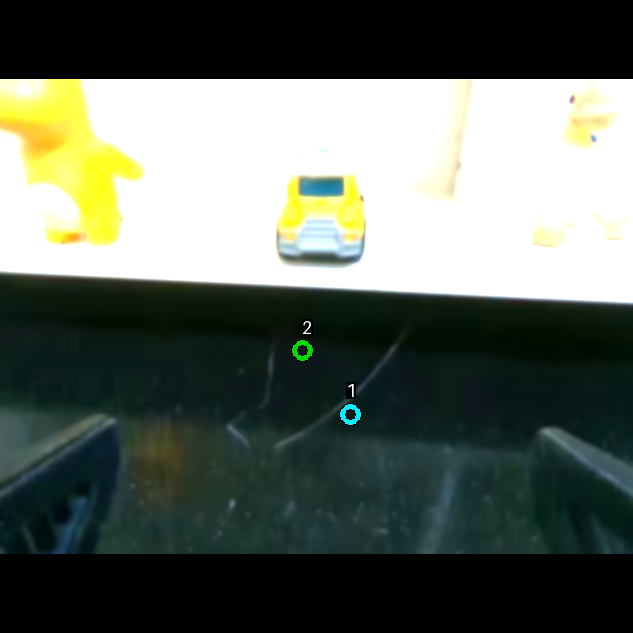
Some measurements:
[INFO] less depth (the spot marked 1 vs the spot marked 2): spot marked 1
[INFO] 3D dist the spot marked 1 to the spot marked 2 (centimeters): 8.2
